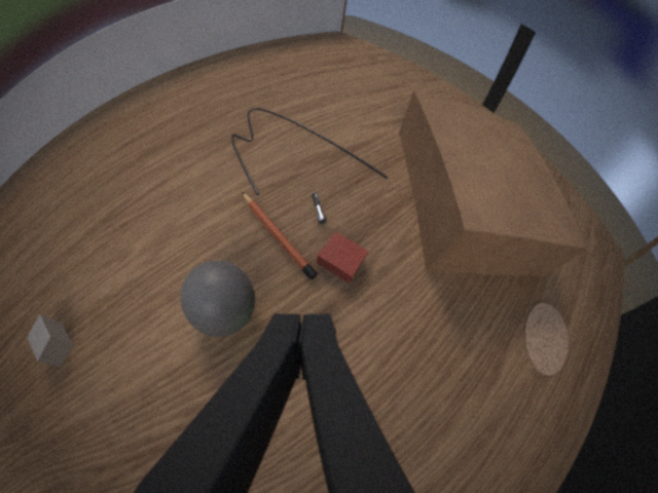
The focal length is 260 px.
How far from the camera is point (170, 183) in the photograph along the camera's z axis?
0.26 meters

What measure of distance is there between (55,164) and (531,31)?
6.521ft

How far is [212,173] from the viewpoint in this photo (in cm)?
27.2

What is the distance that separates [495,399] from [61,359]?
16.72 inches

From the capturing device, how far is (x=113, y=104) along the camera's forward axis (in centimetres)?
35.6

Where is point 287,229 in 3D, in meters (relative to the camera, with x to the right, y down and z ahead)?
(-0.040, -0.016, 0.245)

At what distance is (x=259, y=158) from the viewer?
0.29 metres

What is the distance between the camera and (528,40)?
81.3cm

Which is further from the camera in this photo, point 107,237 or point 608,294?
point 608,294

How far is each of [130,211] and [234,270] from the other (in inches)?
7.34

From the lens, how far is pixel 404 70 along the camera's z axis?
0.48 metres

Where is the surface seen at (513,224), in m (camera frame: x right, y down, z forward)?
(0.157, -0.019, 0.182)

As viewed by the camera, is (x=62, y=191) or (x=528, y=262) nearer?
(x=528, y=262)

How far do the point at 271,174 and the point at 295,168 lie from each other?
2.8 centimetres

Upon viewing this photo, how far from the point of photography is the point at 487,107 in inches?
51.68

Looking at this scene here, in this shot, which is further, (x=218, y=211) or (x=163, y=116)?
(x=163, y=116)

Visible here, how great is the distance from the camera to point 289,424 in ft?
0.53
